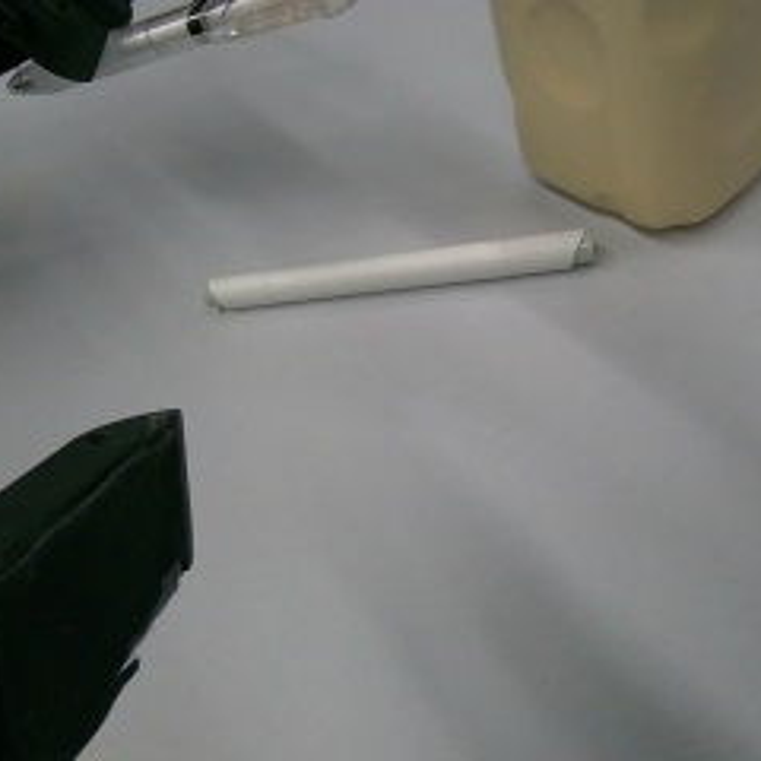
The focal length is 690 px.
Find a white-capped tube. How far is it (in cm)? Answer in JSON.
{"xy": [553, 252], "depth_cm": 22.6}
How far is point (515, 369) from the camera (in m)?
0.21
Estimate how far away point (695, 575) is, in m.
0.16
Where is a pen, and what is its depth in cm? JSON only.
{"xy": [141, 36], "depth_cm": 20.9}
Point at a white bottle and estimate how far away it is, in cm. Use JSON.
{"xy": [664, 87], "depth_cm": 18.0}
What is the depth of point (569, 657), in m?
0.16
